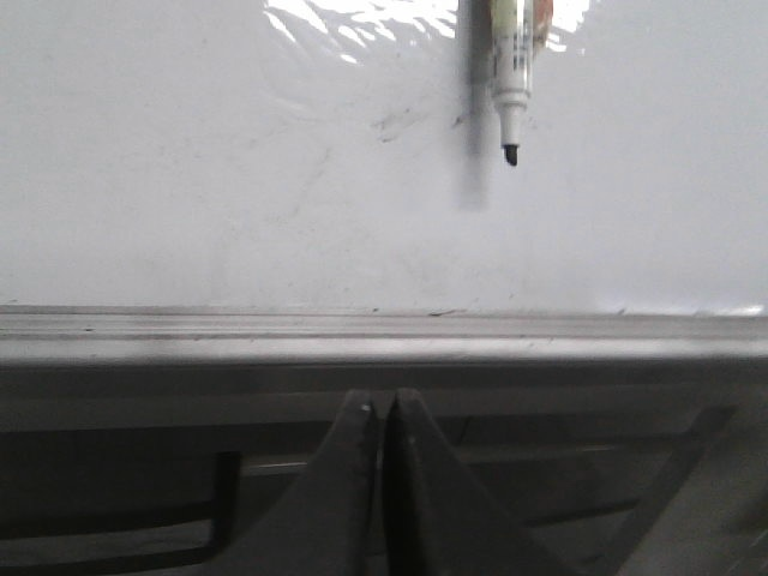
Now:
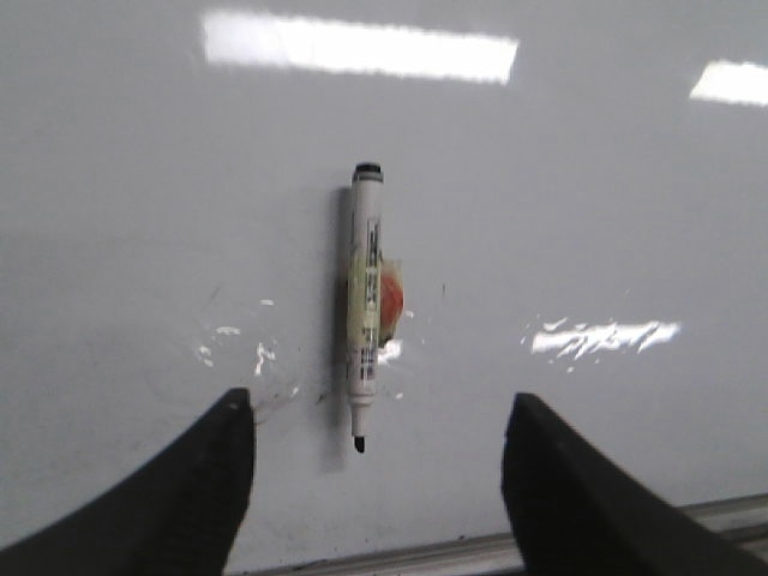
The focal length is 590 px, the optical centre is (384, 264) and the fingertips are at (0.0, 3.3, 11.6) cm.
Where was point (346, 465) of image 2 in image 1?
[487, 202]
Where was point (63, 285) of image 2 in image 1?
out of view
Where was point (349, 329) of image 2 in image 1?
[496, 14]
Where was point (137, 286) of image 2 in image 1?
out of view
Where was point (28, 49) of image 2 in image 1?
out of view
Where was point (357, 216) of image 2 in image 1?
out of view
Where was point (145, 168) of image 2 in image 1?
out of view
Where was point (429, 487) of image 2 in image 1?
[583, 244]
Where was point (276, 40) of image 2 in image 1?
out of view
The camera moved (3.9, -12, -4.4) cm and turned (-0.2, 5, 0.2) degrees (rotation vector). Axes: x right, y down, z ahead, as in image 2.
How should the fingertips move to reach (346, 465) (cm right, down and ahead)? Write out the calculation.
In image 1: (487, 202)
Lens distortion: small
With the camera's turn undone = (487, 202) rotated by (0.2, -5, -0.2) degrees = (434, 200)
Disparity in y = 200 - 465 = -265 px
Pixels from centre = 200 - 264 = -64 px
Depth = (focal length × move down - pixels from centre × move ahead) / disparity = (590 × (-12) - (-64) × (-4.4)) / (-265) = (-7080 - 281.6) / (-265) = -7361.6 / (-265) = 27.8 cm
Right of the camera = (x - centre x) × depth / focal length = (346 - 384) × 27.8 / 590 = -1.8 cm
Down from the camera = (y - centre y) × depth / focal length = (465 - 264) × 27.8 / 590 = 9.5 cm
From the fingertips = (right, down, depth) - fingertips = (-1.8, 9.5, 27.8) - (0.0, 3.3, 11.6) = (-1.8, 6.2, 16.2) cm
If I closed now, would that point be between the fingertips? no
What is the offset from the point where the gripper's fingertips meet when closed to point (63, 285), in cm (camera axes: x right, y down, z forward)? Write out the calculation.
In image 1: out of view, so can't triangulate
Depth by eye ≈ 24.6 cm
Right of the camera ≈ -13.2 cm
Down from the camera ≈ 0.9 cm
From the fingertips = (right, down, depth) - fingertips = (-13.2, 0.9, 24.6) - (0.0, 3.3, 11.6) = (-13.2, -2.4, 13.0) cm
If I closed now, would that point be between the fingertips? no
